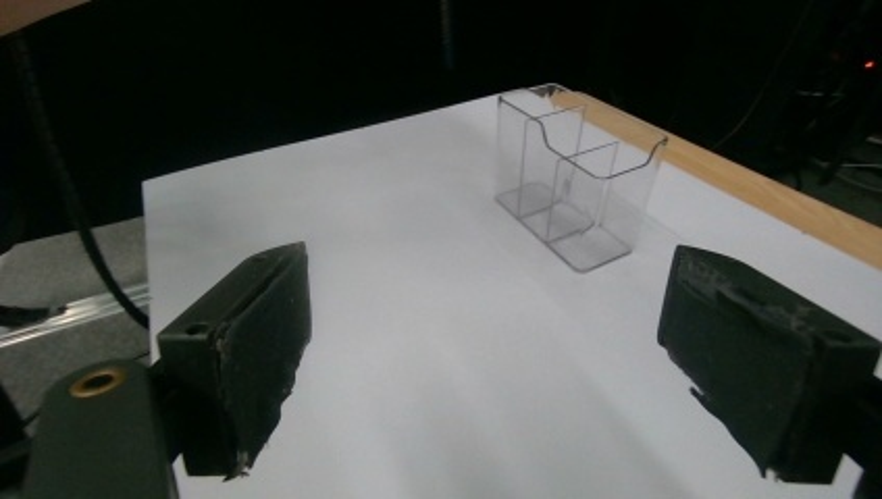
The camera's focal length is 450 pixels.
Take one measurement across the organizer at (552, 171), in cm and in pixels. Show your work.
Actual size: about 12.8 cm
Edge pixels: (499, 157), (646, 202)
Apparent size = sqrt((646 - 499)^2 + (202 - 157)^2) = 154 px
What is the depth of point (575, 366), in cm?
28.7
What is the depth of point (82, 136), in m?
1.092
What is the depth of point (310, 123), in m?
1.265
